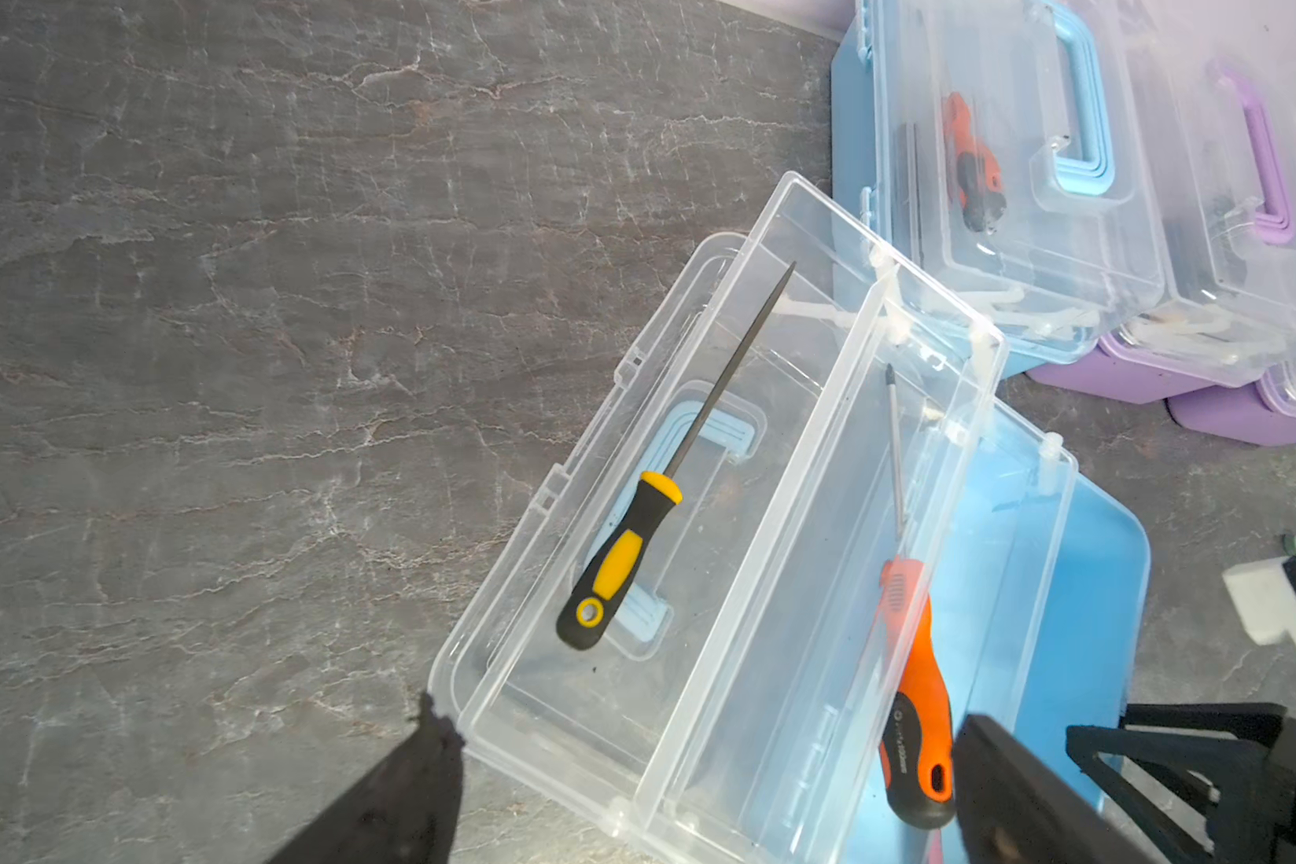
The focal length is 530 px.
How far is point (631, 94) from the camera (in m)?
0.368
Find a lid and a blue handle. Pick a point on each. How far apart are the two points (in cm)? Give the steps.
Lid: pixel (1012, 185), depth ≈ 30.3 cm
Blue handle: pixel (1085, 175), depth ≈ 29.8 cm
Offset across the image ≈ 3.9 cm
Depth offset = 30.3 - 29.8 = 0.5 cm
Total distance = √(offset across the image² + depth offset²) = √(3.9² + 0.5²) = 3.9 cm
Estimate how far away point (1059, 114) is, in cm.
30.1
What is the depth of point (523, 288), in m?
0.315
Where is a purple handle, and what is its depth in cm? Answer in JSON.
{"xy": [1274, 218], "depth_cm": 35.5}
